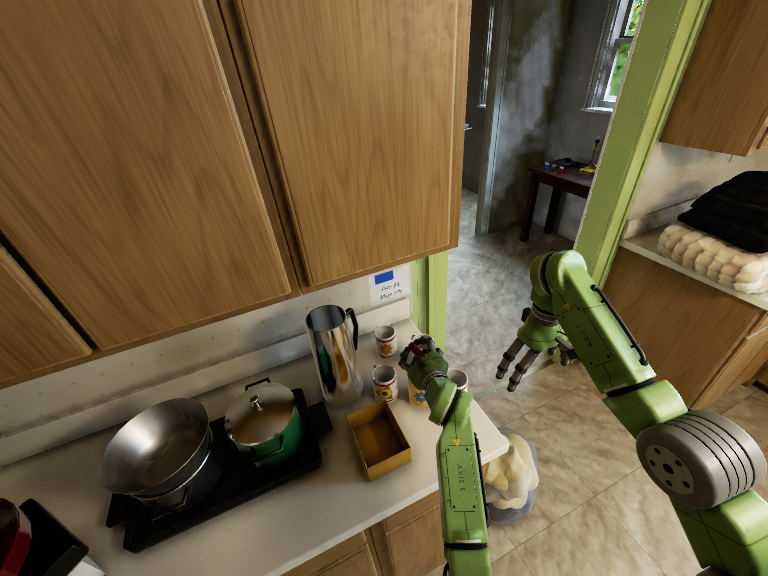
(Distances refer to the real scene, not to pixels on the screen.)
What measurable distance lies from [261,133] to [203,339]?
2.388ft

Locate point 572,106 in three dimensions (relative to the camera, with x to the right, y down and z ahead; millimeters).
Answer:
(1694, -1631, 2988)

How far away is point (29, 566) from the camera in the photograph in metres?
0.676

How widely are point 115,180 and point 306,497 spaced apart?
778 millimetres

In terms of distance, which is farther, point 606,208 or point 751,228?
point 606,208

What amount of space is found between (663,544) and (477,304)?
1.683 meters

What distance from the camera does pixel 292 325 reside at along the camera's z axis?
3.715 ft

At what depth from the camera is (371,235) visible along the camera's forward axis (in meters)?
0.700

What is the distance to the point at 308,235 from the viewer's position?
643 millimetres

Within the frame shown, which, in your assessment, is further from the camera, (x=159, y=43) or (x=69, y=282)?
(x=69, y=282)

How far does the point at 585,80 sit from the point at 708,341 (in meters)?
2.422

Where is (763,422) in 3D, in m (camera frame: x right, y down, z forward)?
(2.013, 0.713, 1.764)

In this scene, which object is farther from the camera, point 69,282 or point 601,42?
point 601,42

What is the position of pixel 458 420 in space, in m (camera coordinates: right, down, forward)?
(0.132, 0.235, 0.589)

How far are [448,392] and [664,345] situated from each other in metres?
1.644

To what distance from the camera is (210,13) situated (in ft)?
1.452

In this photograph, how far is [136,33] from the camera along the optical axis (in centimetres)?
41.2

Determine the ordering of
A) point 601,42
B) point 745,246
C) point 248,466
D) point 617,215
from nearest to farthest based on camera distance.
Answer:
point 248,466
point 745,246
point 617,215
point 601,42

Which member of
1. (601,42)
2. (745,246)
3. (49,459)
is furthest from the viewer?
(601,42)

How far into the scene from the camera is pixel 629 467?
5.383 ft

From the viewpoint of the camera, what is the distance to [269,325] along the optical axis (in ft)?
3.592

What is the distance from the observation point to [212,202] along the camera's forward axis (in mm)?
545

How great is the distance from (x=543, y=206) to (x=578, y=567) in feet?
10.466
